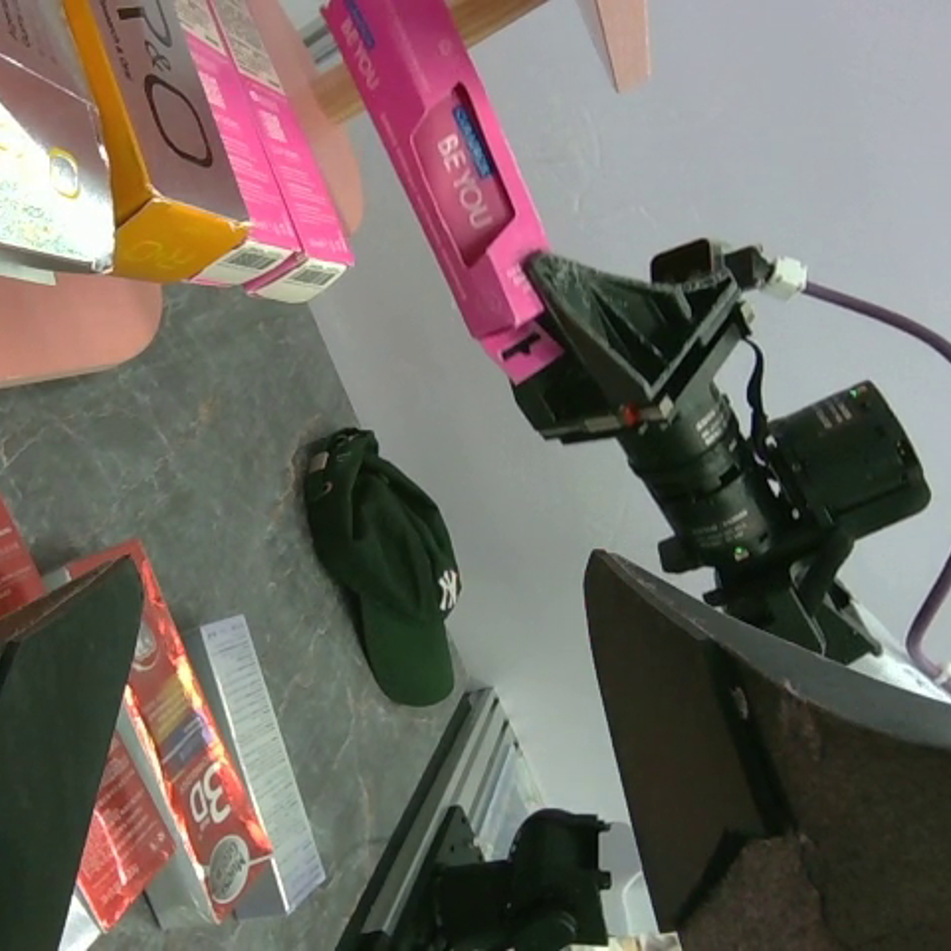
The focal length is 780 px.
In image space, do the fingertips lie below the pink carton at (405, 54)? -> Yes.
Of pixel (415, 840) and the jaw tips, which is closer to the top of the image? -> The jaw tips.
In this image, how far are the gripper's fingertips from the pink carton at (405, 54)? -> 24.6 centimeters.
